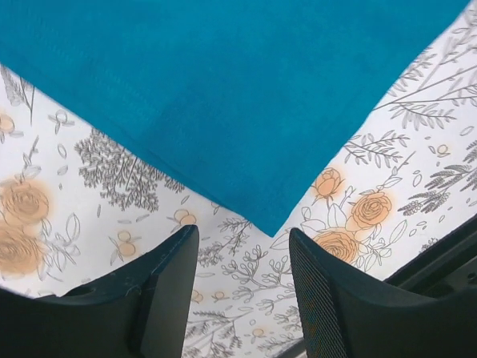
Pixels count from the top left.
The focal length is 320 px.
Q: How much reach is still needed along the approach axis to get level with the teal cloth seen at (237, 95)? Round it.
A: 7 cm
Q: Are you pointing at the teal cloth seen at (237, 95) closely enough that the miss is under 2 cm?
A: no
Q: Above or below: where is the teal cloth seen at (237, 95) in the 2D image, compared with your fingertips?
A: above
